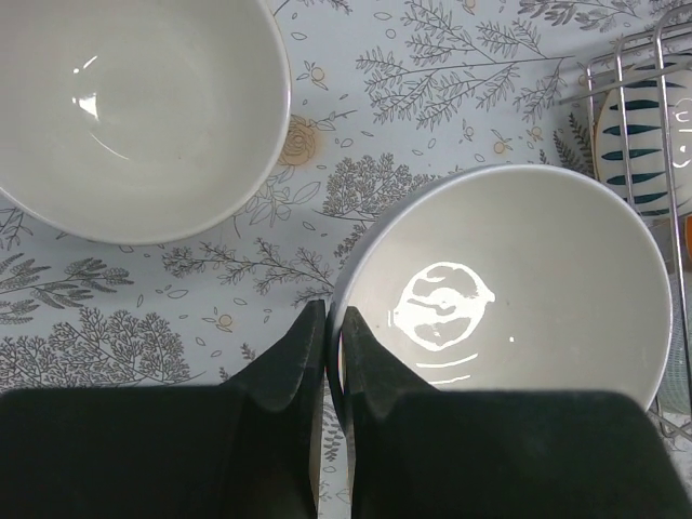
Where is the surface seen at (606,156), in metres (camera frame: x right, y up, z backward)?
(0.178, 0.071, -0.279)

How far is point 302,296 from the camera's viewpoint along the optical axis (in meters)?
0.269

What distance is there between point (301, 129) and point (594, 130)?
0.200 m

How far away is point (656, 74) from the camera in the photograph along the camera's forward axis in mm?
237

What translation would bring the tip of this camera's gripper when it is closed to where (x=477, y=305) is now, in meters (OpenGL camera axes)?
(0.063, -0.001, -0.038)

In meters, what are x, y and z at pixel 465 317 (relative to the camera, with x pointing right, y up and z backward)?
(0.057, -0.024, -0.188)

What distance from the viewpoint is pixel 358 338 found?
108 mm

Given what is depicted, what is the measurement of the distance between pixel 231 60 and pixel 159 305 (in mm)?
141

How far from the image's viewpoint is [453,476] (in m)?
0.031

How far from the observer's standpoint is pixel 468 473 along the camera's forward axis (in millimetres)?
30

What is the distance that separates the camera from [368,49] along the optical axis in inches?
10.23

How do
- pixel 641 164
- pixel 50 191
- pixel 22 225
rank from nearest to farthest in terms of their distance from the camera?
pixel 50 191 < pixel 22 225 < pixel 641 164

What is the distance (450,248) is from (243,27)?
121mm

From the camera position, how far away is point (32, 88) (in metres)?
0.162

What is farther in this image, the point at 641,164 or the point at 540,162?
the point at 540,162

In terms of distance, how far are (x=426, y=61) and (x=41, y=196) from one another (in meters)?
0.230

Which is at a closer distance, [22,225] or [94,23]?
[94,23]

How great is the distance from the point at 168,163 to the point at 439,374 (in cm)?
15.7

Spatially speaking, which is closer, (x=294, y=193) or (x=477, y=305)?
(x=477, y=305)

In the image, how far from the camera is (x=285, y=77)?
16.1cm

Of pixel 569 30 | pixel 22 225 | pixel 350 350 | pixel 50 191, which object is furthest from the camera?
pixel 569 30

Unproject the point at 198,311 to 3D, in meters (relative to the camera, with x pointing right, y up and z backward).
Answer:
(-0.082, -0.029, -0.251)

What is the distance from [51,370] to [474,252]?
23.1cm

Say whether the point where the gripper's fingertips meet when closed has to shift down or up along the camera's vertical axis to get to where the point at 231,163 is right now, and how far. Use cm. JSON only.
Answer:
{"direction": "up", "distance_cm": 6.2}

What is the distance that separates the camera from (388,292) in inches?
7.00

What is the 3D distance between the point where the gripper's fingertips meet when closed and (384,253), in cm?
3.7

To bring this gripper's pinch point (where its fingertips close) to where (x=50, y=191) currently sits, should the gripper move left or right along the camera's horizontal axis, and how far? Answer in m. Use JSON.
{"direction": "left", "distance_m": 0.108}
